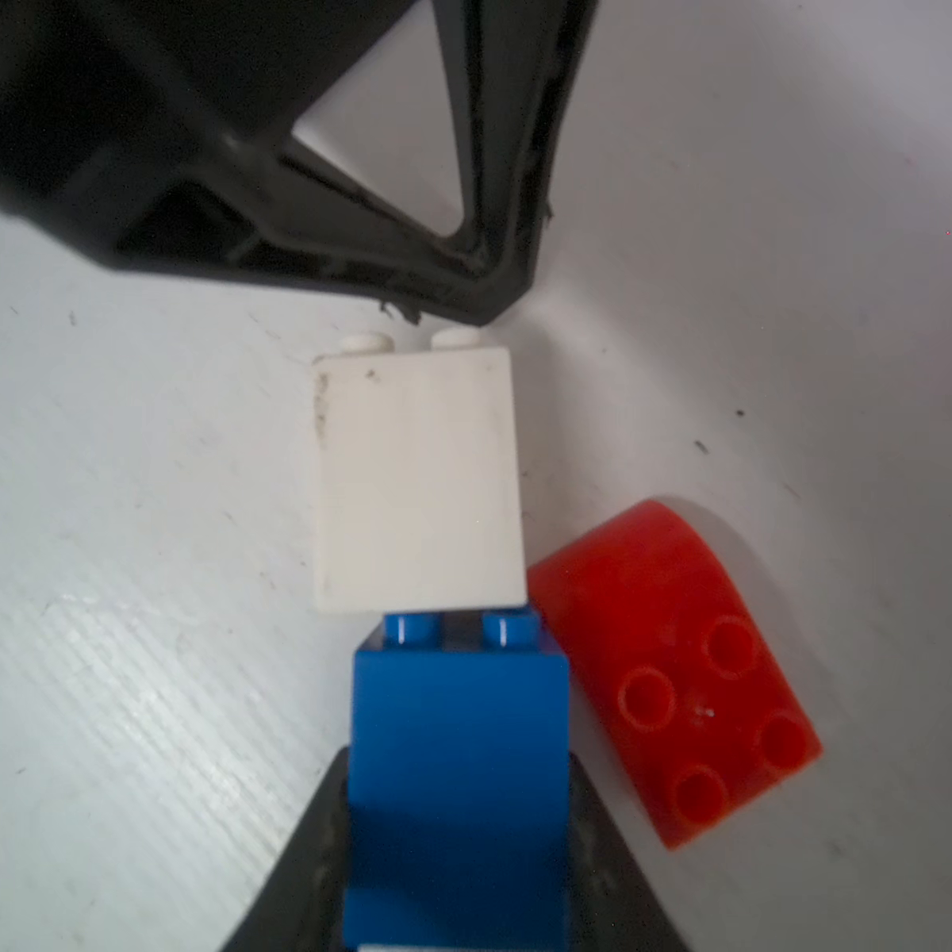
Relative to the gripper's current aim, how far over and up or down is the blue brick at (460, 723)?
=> right 0.1 centimeters, up 2.0 centimeters
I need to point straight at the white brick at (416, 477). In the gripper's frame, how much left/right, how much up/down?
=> left 0.6 centimeters, up 4.7 centimeters
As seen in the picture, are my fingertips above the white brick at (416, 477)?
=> no
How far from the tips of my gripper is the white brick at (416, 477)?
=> 5.1 centimeters
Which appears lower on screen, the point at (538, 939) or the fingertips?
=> the point at (538, 939)
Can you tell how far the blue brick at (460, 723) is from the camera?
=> 8.1 centimeters
